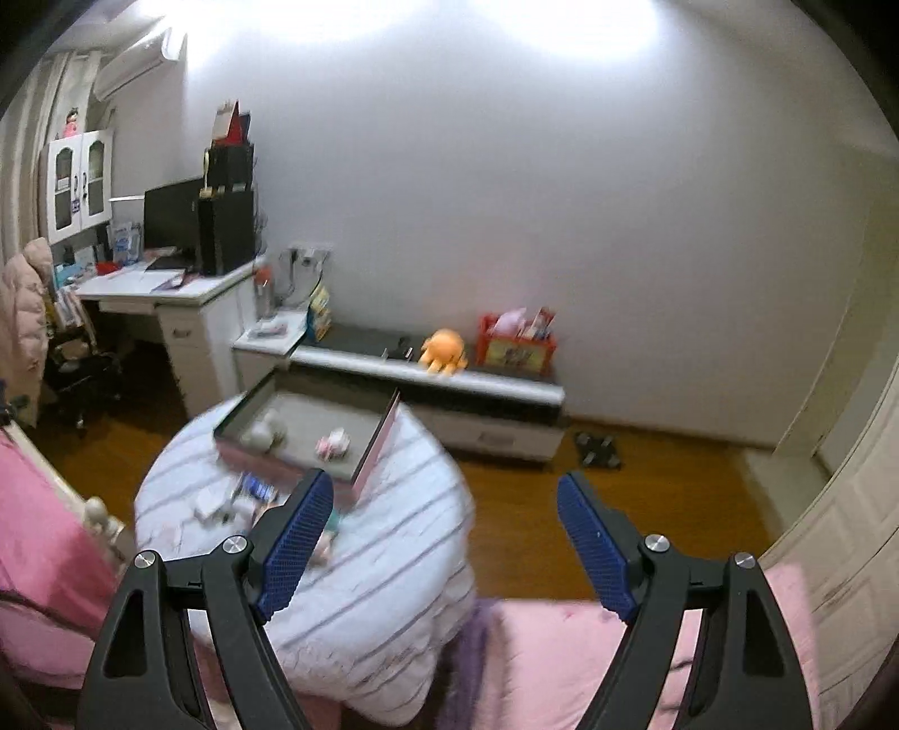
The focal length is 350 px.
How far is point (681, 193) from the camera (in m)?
1.16
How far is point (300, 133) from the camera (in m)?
1.17
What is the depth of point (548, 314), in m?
1.53
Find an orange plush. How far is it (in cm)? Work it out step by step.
Pixel: (444, 348)
Opposite edges: (442, 372), (447, 329)
Size in the image = sqrt((447 - 442)**2 + (372 - 329)**2) = 43 px
Physical size ~ 17.9 cm
Depth = focal length * physical size / size in the image = 350 * 17.9 / 43 = 145.7 cm
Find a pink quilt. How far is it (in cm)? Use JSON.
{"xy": [550, 655], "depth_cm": 44.2}
